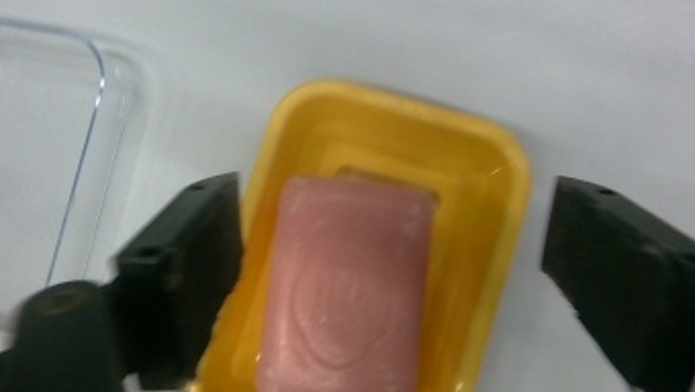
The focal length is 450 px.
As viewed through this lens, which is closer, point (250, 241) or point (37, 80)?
point (250, 241)

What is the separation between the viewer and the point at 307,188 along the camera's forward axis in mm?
147

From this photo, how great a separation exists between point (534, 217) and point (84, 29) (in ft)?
0.716

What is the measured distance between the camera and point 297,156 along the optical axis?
168mm

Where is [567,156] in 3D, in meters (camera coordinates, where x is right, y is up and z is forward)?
(0.090, 0.016, 0.181)

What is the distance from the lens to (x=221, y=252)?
9.0 centimetres

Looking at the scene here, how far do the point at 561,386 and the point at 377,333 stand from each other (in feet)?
0.282

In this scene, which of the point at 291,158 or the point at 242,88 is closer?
the point at 291,158

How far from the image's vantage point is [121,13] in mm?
204

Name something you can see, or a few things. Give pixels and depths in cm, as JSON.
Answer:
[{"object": "soap dish", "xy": [489, 205], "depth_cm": 15.8}]

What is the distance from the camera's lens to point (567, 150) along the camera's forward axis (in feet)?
0.594

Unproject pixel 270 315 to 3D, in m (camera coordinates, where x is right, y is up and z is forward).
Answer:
(-0.025, -0.039, 0.146)

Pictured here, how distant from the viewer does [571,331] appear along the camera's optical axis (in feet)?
0.571

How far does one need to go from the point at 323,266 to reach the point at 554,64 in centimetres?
13.0

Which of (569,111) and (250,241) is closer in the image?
(250,241)

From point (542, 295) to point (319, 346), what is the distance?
0.306ft

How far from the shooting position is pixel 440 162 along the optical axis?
0.170 meters

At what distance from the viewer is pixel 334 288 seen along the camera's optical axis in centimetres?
14.3
